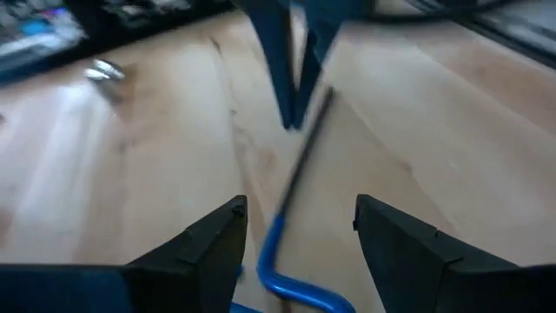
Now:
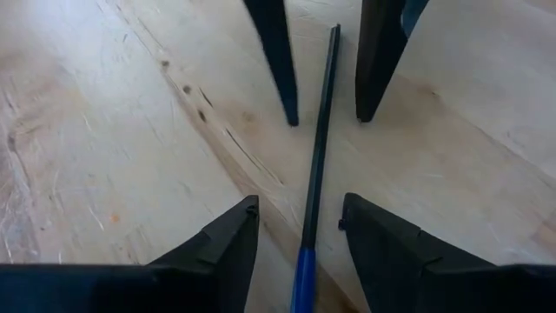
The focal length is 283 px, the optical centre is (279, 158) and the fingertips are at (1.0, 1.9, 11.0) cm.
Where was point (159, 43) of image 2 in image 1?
[234, 98]
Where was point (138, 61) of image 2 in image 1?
[218, 107]
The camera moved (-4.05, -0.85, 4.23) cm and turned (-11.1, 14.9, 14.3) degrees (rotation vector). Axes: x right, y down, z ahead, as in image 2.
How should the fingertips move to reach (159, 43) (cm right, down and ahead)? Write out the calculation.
In image 1: (234, 98)
Lens distortion: small
Corrected for the turn = (234, 98) rotated by (11.1, -14.9, -14.3) degrees = (125, 55)
Shift in x = 125 - 159 = -34 px
Pixels from centre = 125 - 279 = -154 px
Depth = (focal length * move right - pixels from centre * move ahead) / shift = (283 * (-4.05) - (-154) * 4.23) / (-34) = (-1146.15 - (-651.42)) / (-34) = -494.73 / (-34) = 14.6 cm
Right of the camera = (x - centre x) * depth / focal length = (159 - 279) * 14.6 / 283 = -6.2 cm
Down from the camera = (y - centre y) * depth / focal length = (43 - 158) * 14.6 / 283 = -5.9 cm
Offset = (right, down, depth) - fingertips = (-6.2, -5.9, 14.6) - (1.0, 1.9, 11.0) = (-7.2, -7.8, 3.6) cm
Between the fingers? no
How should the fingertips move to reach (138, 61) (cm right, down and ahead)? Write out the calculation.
In image 1: (218, 107)
Lens distortion: small
Corrected for the turn = (218, 107) rotated by (11.1, -14.9, -14.3) degrees = (108, 69)
Shift in x = 108 - 138 = -30 px
Pixels from centre = 108 - 279 = -171 px
Depth = (focal length * move right - pixels from centre * move ahead) / shift = (283 * (-4.05) - (-171) * 4.23) / (-30) = (-1146.15 - (-723.33)) / (-30) = -422.82 / (-30) = 14.1 cm
Right of the camera ~ -7.1 cm
Down from the camera ~ -5.0 cm
Offset = (right, down, depth) - fingertips = (-7.1, -5.0, 14.1) - (1.0, 1.9, 11.0) = (-8.1, -6.9, 3.1) cm
Between the fingers? no
